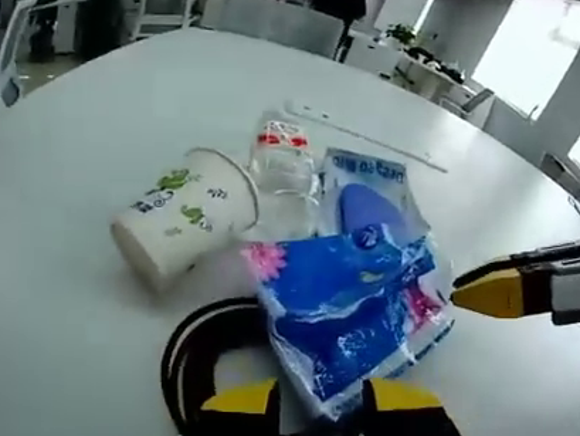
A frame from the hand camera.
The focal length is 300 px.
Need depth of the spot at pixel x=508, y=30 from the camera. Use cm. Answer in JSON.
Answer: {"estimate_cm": 269.2}
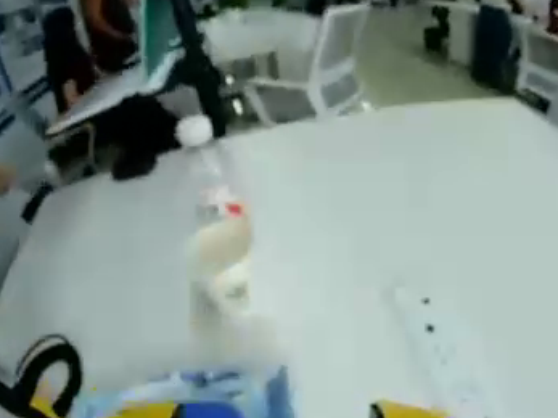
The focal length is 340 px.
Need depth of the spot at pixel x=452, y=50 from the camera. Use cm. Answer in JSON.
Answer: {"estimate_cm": 328.4}
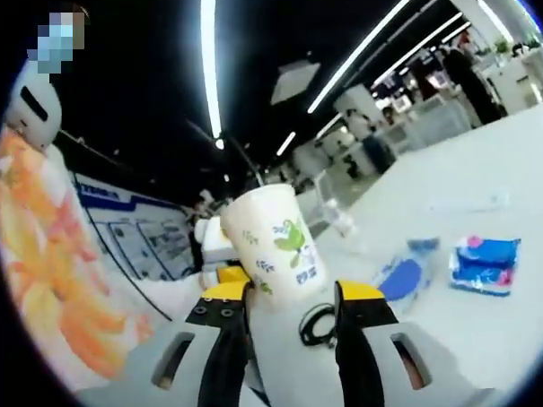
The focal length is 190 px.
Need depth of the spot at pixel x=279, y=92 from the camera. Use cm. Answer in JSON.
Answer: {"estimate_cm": 301.7}
